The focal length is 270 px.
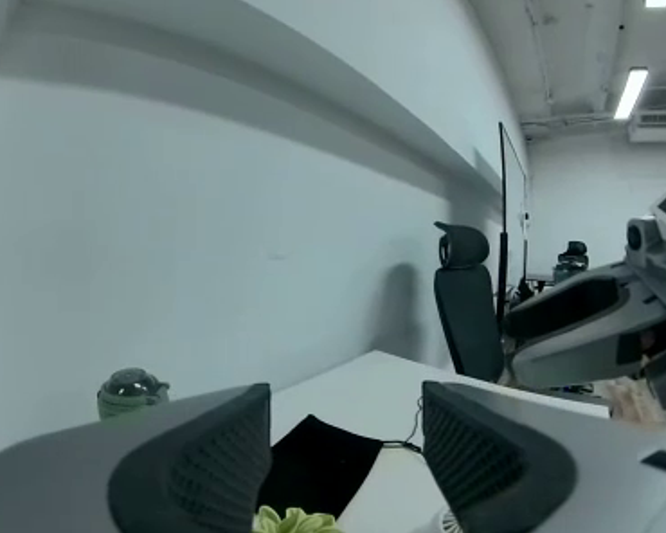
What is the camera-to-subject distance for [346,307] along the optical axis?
79.4 centimetres

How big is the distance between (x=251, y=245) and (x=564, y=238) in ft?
14.649

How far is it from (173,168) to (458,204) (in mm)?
1446

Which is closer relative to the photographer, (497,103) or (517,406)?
(517,406)

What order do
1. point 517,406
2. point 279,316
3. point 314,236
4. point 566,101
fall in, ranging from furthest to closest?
1. point 566,101
2. point 314,236
3. point 279,316
4. point 517,406

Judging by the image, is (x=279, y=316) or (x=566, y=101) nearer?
(x=279, y=316)

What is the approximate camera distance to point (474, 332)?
0.791m

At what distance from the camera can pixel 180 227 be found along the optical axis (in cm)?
45.9

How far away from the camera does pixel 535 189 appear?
3.574m

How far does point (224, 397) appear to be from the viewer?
8.5cm

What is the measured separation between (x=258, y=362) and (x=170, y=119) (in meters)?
0.528

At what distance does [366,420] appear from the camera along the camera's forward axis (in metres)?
0.451

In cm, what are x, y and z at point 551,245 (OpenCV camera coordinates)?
(327.0, -28.1, 336.3)

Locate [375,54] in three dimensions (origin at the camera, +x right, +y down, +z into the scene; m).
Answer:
(0.105, -0.550, 0.586)

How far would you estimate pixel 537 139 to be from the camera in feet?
11.496

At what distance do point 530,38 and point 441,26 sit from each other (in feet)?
5.847

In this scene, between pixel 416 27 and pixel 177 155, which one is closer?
pixel 177 155

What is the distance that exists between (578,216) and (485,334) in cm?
388.8

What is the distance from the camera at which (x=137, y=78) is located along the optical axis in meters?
0.362

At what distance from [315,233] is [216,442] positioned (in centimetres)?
64.0

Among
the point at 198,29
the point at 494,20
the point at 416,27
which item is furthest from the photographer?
the point at 494,20

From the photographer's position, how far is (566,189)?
3196 mm

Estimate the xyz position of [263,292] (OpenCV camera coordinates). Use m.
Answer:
(-0.154, 0.058, 0.594)
